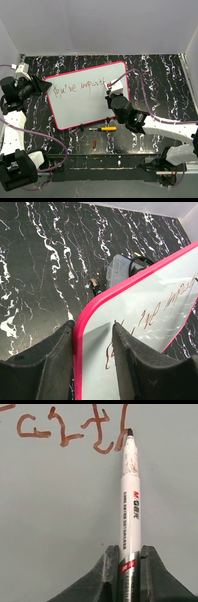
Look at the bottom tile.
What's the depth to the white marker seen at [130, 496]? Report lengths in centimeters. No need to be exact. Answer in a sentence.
The z-distance from the camera to the white marker seen at [130, 496] is 15 cm.
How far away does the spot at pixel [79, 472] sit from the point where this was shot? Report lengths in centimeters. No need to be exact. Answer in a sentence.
From the viewpoint of this photo, the spot at pixel [79, 472] is 19 cm away.
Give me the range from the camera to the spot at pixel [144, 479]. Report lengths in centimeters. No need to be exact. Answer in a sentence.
The spot at pixel [144, 479] has a depth from the camera of 19 cm.
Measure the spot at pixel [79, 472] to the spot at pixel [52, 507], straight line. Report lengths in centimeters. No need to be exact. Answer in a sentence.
The straight-line distance between the spot at pixel [79, 472] and the spot at pixel [52, 507] is 3 cm.
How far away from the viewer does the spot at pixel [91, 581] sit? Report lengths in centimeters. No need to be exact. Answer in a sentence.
The range from the camera to the spot at pixel [91, 581] is 10 cm.
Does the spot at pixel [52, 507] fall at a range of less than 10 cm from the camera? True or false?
false
